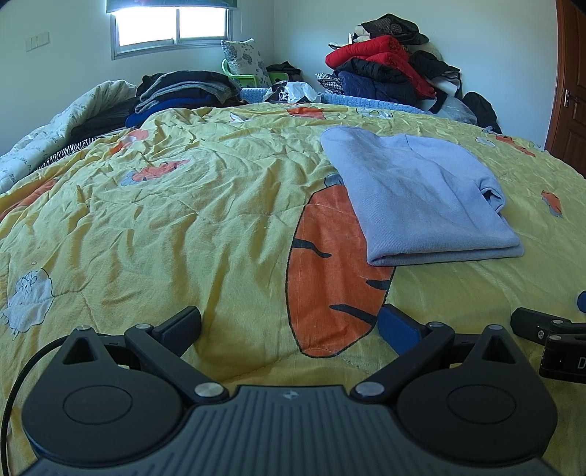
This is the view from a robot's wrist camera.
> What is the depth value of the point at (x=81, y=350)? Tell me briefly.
The point at (x=81, y=350) lies at roughly 67 mm from the camera.
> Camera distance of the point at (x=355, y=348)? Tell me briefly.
In this image, the depth of the point at (x=355, y=348) is roughly 135 mm.
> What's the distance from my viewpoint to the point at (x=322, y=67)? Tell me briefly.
In camera coordinates, the point at (x=322, y=67) has a depth of 2173 mm.
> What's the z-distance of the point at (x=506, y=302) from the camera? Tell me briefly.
Measured from the camera, the point at (x=506, y=302) is 146 mm away.
